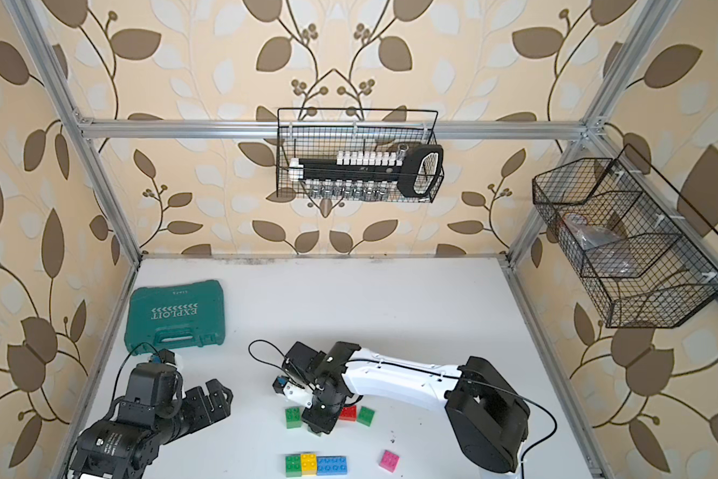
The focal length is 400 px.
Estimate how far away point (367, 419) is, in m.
0.90
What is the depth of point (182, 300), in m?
1.07
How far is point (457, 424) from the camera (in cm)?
49.5
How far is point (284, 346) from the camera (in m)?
0.73
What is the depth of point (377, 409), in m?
0.91
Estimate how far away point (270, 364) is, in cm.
80.8
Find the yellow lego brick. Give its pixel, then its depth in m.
(309, 460), 0.816 m
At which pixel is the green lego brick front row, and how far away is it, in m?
(293, 463), 0.814 m
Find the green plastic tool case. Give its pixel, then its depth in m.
(192, 315), 1.032 m
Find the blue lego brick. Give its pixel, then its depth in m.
(325, 465), 0.830 m
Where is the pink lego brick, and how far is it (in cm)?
(389, 461), 83.0 cm
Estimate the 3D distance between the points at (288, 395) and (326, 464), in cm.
16.9
